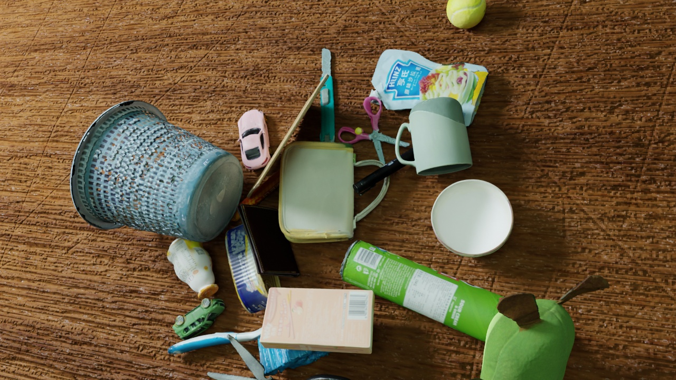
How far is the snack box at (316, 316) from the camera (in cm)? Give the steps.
Opposite edges: (263, 318), (372, 322)
Physical size across the view ≈ 15.7 cm
Size in the image = √((372 − 263)² + (322 − 318)²) = 109 px
Focal length ≈ 480 px
Distance from the camera = focal length × physical size ÷ size in the image = 480 × 15.7 ÷ 109 = 69.1 cm
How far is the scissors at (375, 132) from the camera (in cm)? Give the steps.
Opposite edges: (371, 93), (345, 143)
Physical size across the view ≈ 9.5 cm
Size in the image = √((371 − 345)² + (143 − 93)²) = 56 px
Distance from the camera = focal length × physical size ÷ size in the image = 480 × 9.5 ÷ 56 = 81.4 cm
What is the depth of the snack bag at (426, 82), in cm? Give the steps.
Opposite edges: (373, 73), (481, 96)
Physical size across the view ≈ 18.7 cm
Size in the image = √((481 − 373)² + (96 − 73)²) = 110 px
Distance from the camera = focal length × physical size ÷ size in the image = 480 × 18.7 ÷ 110 = 81.6 cm
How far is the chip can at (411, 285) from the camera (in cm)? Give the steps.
Opposite edges: (344, 256), (492, 319)
Physical size across the view ≈ 23.1 cm
Size in the image = √((492 − 344)² + (319 − 256)²) = 161 px
Distance from the camera = focal length × physical size ÷ size in the image = 480 × 23.1 ÷ 161 = 68.9 cm
